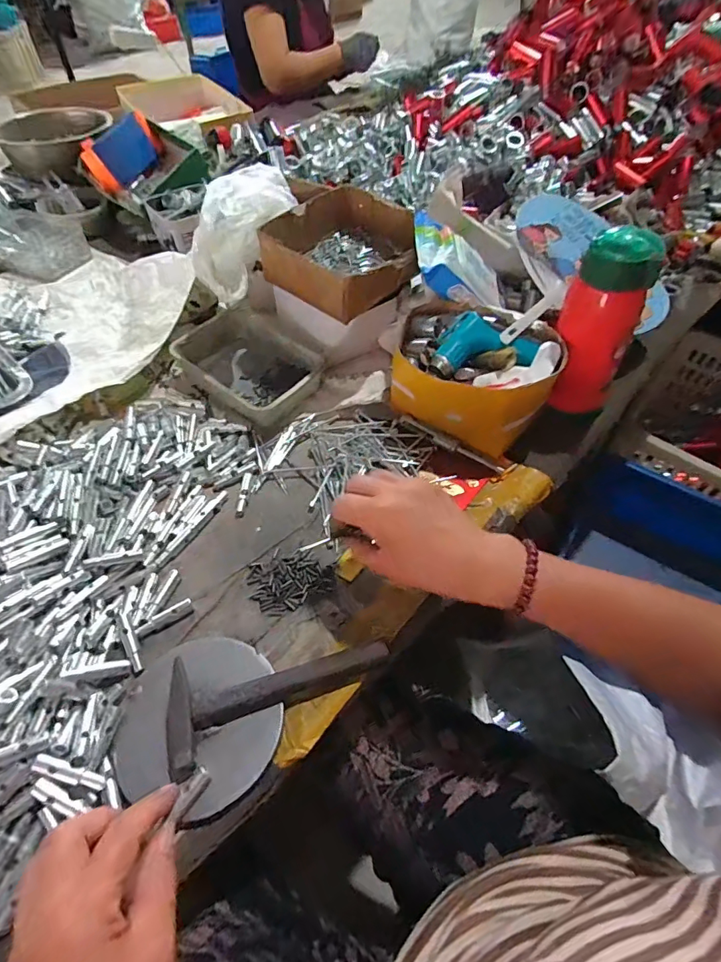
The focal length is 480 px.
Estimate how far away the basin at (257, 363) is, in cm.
62.8
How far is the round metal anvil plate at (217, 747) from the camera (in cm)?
37.5
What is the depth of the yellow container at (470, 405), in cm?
56.5
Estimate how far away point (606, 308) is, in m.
0.50
